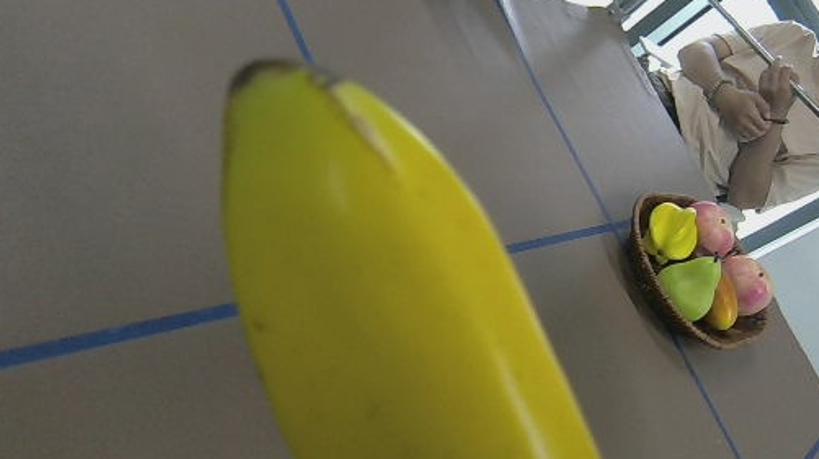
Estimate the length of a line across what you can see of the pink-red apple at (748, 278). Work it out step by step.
Actual size ≈ 7.4 cm
Edges: (741, 254), (759, 310)
Apparent size = √((759 - 741)² + (310 - 254)²) = 59 px
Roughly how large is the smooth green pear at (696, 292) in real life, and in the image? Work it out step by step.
Actual size ≈ 6.8 cm
Edges: (686, 261), (704, 315)
Apparent size = √((704 - 686)² + (315 - 261)²) = 57 px
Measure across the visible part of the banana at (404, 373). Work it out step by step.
Actual size ≈ 4.5 cm
Edges: (280, 429), (535, 315)
Apparent size = √((535 - 280)² + (429 - 315)²) = 279 px
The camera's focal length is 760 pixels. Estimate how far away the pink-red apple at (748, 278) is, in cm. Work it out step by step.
Distance = focal length × actual size / apparent size = 760 × 7.4 / 59 = 95.3 cm
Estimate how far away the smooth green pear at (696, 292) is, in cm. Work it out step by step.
Distance = focal length × actual size / apparent size = 760 × 6.8 / 57 = 90.7 cm
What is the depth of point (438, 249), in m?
0.117
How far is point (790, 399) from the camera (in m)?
1.022
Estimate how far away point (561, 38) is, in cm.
103.9
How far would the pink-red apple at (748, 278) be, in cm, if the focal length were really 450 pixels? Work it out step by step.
Distance = focal length × actual size / apparent size = 450 × 7.4 / 59 = 56.4 cm
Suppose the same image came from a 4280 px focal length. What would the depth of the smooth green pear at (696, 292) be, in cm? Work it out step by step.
Distance = focal length × actual size / apparent size = 4280 × 6.8 / 57 = 510.6 cm
